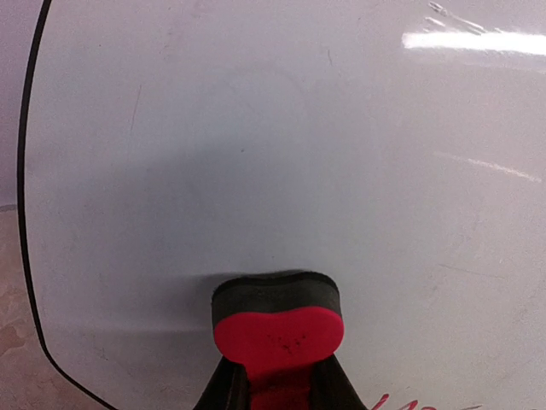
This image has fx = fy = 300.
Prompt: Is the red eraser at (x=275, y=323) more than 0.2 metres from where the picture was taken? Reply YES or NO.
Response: NO

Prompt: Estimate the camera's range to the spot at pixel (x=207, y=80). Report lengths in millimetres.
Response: 74

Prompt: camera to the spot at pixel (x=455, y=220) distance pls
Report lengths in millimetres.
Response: 75

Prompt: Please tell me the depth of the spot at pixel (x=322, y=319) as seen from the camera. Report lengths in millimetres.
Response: 72

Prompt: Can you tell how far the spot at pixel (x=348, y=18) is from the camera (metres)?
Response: 0.064

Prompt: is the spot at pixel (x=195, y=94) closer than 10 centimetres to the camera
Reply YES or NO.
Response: YES

